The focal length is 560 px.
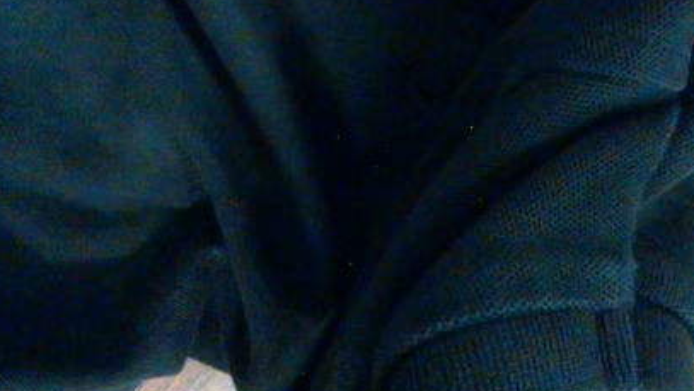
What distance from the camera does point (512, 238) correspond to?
0.091 metres

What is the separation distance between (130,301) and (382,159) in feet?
0.276

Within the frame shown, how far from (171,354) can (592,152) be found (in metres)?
0.125

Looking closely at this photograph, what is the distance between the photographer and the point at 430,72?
140mm

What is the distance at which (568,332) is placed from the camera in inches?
3.30

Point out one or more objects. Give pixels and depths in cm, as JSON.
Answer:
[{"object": "ribbed hem", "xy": [510, 369], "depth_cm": 8.0}]

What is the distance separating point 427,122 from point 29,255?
0.390ft

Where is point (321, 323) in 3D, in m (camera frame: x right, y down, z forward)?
(-0.006, 0.032, 0.138)

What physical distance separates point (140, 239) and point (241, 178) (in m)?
0.040

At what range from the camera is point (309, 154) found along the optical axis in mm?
146

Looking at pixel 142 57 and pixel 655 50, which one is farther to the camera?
pixel 142 57

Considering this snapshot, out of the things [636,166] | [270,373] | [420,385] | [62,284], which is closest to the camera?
[420,385]

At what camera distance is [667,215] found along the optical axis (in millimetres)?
125

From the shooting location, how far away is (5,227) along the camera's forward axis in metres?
0.165

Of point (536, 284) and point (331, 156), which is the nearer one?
point (536, 284)

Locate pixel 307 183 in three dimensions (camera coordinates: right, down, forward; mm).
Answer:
(-10, -3, 146)

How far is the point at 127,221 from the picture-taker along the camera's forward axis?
16.6 cm

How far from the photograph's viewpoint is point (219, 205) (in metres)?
0.152
